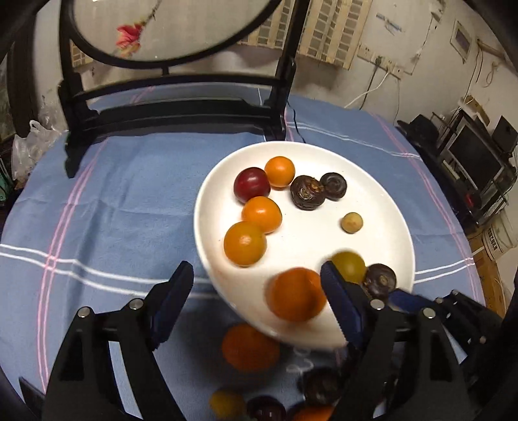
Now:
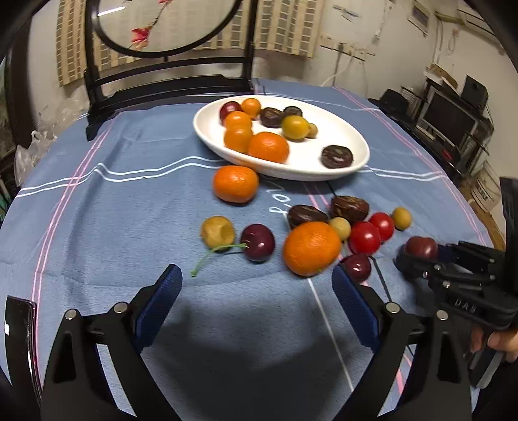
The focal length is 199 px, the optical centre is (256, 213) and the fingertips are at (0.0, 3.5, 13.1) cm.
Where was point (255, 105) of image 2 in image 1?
[286, 170]
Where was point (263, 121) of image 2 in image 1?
[294, 200]
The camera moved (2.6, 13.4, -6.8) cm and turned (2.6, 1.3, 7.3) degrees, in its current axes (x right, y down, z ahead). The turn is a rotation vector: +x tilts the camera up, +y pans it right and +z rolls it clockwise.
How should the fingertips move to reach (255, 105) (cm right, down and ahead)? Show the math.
Match in image 1: (286, 170)
Lens distortion: too large to triangulate
Depth ≈ 29.1 cm
Right of the camera ≈ -0.1 cm
Down from the camera ≈ -17.6 cm
From the fingertips = (right, down, depth) - fingertips = (-0.1, -17.6, 29.1) - (0.0, 3.5, 13.1) = (-0.1, -21.1, 16.0) cm
Between the fingers? no
